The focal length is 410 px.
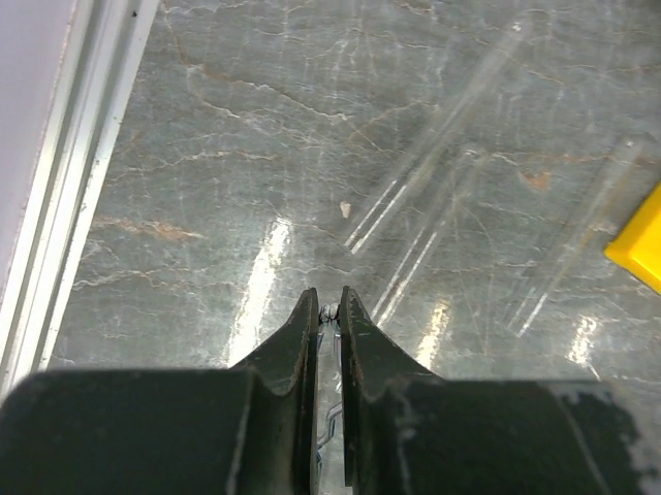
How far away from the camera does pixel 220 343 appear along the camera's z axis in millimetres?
266

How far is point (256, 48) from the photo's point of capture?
24.7 cm

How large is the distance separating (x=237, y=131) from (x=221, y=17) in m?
0.069

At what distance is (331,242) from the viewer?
261 millimetres

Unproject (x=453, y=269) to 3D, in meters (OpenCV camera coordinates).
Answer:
(0.077, 0.014, 0.266)

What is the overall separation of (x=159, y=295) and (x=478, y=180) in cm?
21.9

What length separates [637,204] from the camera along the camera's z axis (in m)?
0.266

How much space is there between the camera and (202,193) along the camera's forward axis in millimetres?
255

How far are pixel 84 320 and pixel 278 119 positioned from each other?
0.181 meters

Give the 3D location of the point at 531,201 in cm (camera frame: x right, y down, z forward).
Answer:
(12.7, -3.1, 26.3)

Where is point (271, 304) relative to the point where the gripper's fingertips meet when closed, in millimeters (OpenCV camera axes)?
(-41, 18, 115)

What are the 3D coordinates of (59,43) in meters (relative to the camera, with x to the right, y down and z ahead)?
(-0.177, -0.131, 0.255)

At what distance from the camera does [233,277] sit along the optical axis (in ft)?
0.859

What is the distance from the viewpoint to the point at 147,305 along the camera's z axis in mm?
262

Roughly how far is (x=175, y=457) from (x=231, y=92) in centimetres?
25.2

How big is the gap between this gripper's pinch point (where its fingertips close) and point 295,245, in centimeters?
11.6

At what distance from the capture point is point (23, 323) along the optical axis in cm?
26.8

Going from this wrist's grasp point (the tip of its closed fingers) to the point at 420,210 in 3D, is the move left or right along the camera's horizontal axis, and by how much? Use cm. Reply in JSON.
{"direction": "right", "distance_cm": 5.6}

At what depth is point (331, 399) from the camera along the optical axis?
0.268 feet

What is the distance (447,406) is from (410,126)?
0.797 feet

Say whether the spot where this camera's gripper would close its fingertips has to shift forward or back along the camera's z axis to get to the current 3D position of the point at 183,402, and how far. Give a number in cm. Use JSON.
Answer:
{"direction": "back", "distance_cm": 11.6}

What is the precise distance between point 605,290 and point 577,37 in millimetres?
166
